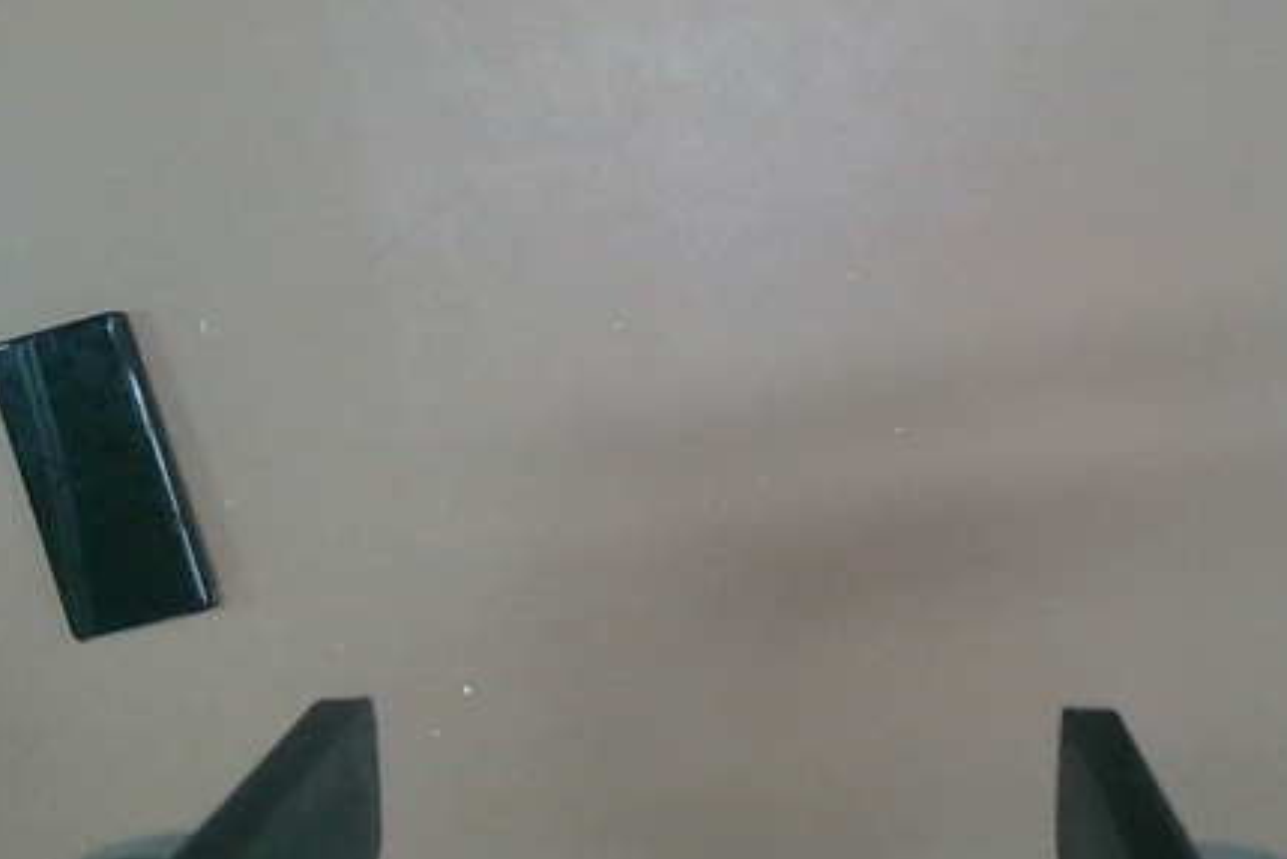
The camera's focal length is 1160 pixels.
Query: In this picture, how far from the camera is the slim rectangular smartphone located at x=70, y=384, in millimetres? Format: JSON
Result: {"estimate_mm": 575}
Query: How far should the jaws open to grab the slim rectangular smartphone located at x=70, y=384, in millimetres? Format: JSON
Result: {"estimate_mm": 77}
